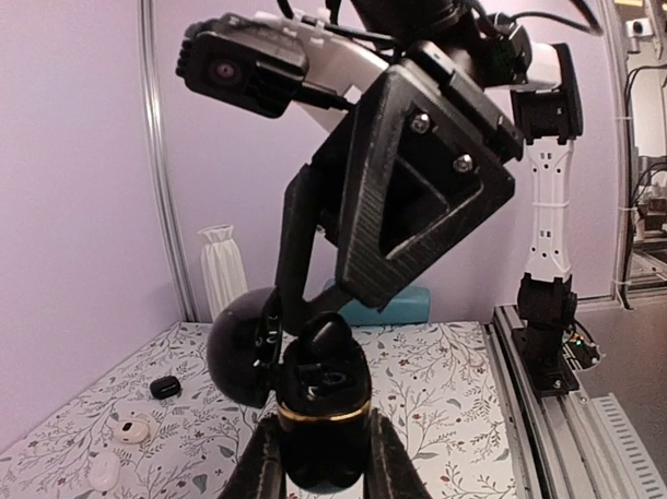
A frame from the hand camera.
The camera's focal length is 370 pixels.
From where the picture was taken, the charging case near (322, 430) is about three inches away.
From the viewpoint of this photo, the surface at (215, 161) is thirty-one inches away.
The vector from the surface at (548, 295) to the surface at (215, 161) has a length of twenty-eight inches.
The camera sees the surface at (42, 93) at a depth of nineteen inches.
